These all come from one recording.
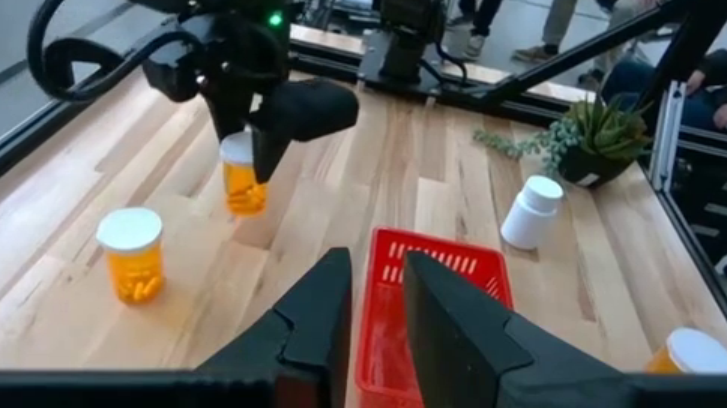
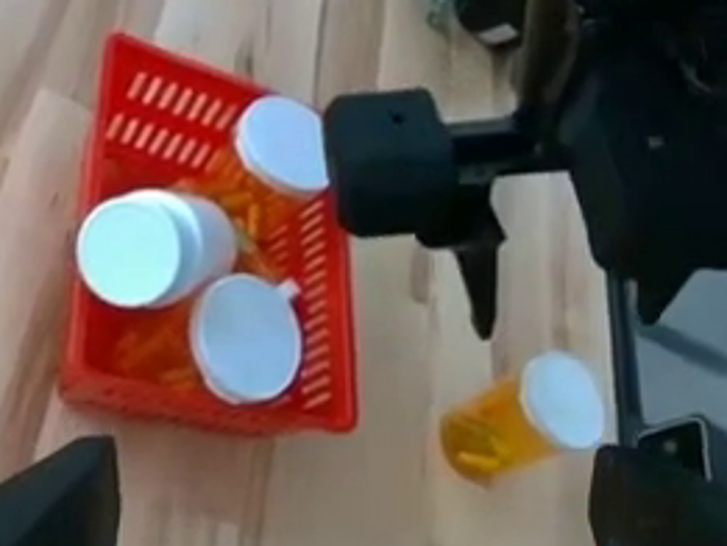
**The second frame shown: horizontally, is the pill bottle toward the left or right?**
Right

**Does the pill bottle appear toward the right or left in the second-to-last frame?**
Left

